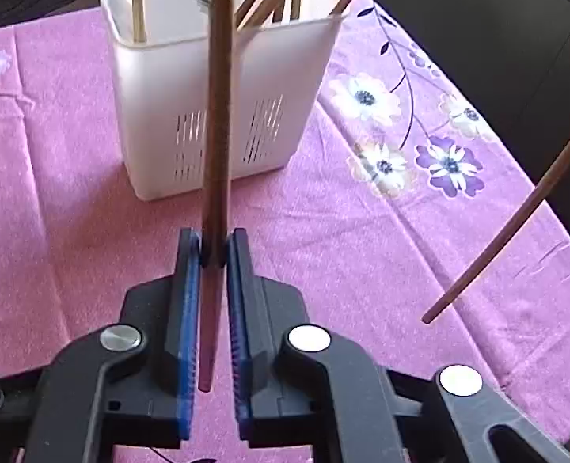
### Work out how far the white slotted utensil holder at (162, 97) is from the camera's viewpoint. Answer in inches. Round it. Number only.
11

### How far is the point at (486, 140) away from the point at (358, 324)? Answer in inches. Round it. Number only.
10

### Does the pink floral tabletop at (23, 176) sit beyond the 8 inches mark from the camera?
Yes.

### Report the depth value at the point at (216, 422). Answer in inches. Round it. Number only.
12

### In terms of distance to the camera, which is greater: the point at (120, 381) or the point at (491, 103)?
point at (491, 103)

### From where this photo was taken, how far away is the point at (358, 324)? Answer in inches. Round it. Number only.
14

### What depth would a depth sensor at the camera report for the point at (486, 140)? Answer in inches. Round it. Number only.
19

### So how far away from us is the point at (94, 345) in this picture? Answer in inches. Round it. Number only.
3

